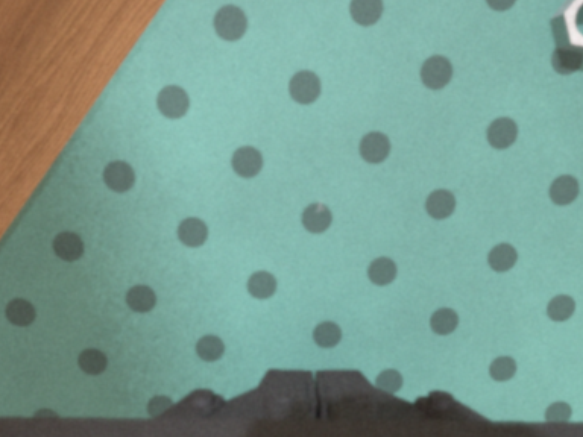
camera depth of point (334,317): 11.0 cm
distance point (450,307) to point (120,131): 7.8 cm
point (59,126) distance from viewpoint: 68.4 cm
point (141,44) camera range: 10.1 cm
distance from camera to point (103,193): 10.3 cm
